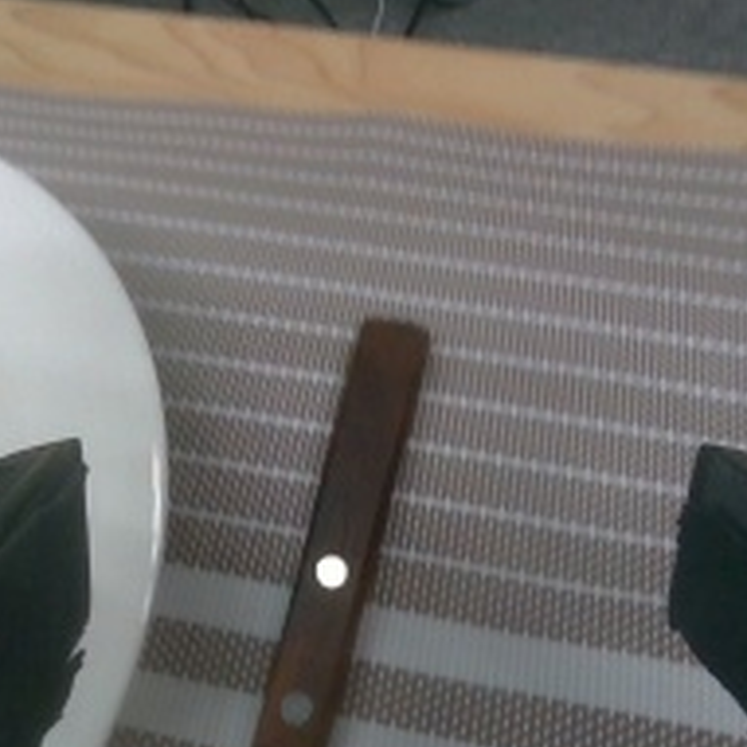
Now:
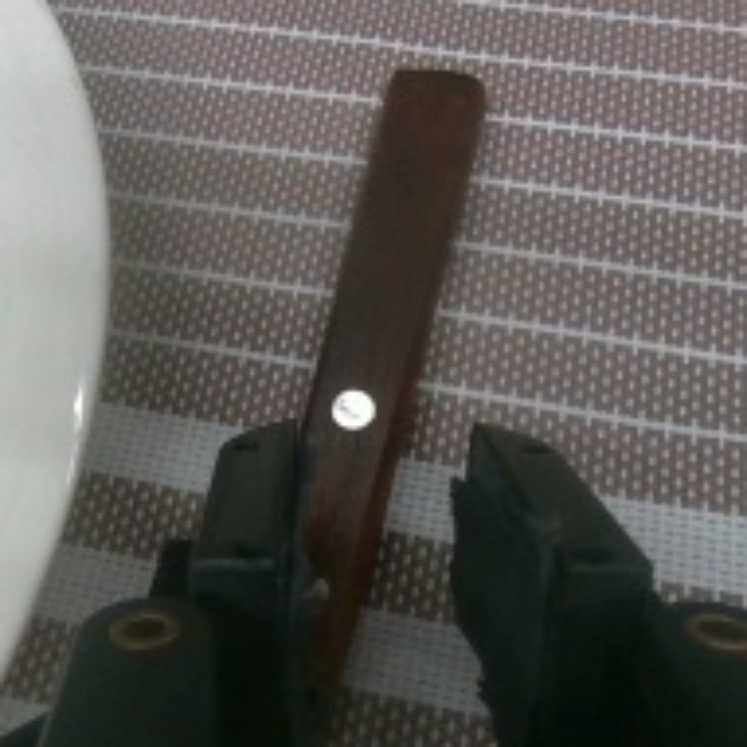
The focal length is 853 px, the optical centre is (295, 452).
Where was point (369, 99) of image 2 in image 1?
[347, 334]
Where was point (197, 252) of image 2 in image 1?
[219, 447]
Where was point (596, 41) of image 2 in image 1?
[512, 294]
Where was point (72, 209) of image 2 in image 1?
[143, 437]
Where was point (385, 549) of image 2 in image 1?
[354, 672]
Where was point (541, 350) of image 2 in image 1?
[469, 525]
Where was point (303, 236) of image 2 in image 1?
[297, 436]
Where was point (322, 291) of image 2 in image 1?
[310, 478]
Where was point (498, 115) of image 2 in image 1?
[441, 350]
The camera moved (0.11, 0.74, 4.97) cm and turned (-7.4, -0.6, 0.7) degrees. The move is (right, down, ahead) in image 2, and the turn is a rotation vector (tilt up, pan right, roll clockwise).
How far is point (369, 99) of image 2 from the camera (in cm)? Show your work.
Same point in image 1: (347, 334)
Lens distortion: small
Without the rotation = (347, 334) rotated by (7.4, 0.6, -0.7) degrees = (355, 218)
Parallax in y = 218 - 99 = 119 px
Pixels from centre = 218 - 452 = -234 px
Depth = (focal length * move down - pixels from centre * move ahead) / parallax = (853 * 0.74 - (-234) * 4.97) / 119 = (631.22 - (-1162.98)) / 119 = 1794.2 / 119 = 15.1 cm
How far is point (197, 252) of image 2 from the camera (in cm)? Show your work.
Same point in image 1: (219, 447)
Lens distortion: small
Without the rotation = (219, 447) rotated by (7.4, 0.6, -0.7) degrees = (227, 337)
Parallax in y = 337 - 252 = 85 px
Pixels from centre = 337 - 452 = -115 px
Depth = (focal length * move down - pixels from centre * move ahead) / parallax = (853 * 0.74 - (-115) * 4.97) / 85 = (631.22 - (-571.55)) / 85 = 1202.77 / 85 = 14.2 cm
